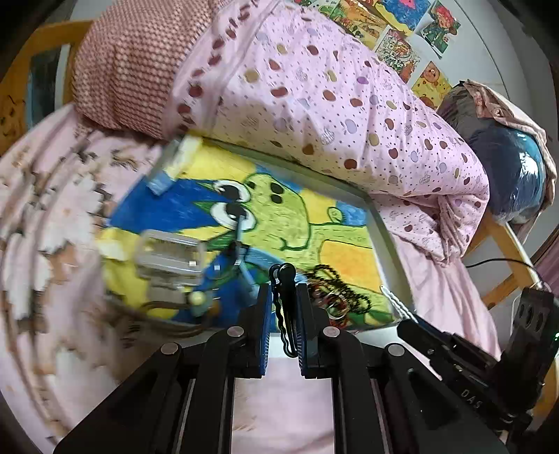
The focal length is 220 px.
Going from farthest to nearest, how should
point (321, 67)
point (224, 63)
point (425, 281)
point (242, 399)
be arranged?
1. point (425, 281)
2. point (321, 67)
3. point (224, 63)
4. point (242, 399)

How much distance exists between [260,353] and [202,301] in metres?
0.098

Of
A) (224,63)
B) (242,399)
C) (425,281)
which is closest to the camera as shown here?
(242,399)

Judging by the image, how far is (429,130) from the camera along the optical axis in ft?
0.883

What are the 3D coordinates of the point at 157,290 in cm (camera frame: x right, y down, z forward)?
(-9.5, 4.3, 14.3)

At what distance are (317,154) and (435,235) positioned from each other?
356 mm

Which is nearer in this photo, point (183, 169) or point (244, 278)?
point (244, 278)

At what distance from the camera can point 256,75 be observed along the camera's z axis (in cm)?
19.1

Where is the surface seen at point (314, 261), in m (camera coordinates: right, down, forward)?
(0.041, 0.032, 0.259)

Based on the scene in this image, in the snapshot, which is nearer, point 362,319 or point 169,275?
point 169,275

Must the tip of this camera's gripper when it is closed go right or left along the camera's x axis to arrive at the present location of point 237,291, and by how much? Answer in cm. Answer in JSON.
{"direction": "left", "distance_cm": 4.0}

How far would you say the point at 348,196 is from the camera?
372 mm

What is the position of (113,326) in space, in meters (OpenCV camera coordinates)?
(-0.130, 0.071, 0.118)

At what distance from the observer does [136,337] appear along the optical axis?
4.90 inches

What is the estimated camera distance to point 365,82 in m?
0.247

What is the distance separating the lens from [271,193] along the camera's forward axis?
0.995ft

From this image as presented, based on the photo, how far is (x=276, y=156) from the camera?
0.308 m

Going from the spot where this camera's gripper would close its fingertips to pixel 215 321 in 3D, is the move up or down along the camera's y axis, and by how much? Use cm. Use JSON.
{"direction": "down", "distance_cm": 3.2}

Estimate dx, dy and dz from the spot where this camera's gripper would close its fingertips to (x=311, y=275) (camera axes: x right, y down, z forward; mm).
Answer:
(34, 8, 99)

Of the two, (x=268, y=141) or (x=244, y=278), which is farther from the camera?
(x=268, y=141)

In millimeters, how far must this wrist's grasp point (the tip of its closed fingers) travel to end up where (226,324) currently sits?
70

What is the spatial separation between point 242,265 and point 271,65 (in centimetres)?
23.2

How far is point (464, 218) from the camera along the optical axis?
1.130ft

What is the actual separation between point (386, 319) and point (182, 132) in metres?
0.365

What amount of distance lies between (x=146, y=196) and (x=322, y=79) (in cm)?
26.3

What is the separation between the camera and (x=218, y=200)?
9.92 inches

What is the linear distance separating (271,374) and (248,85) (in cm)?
28.4
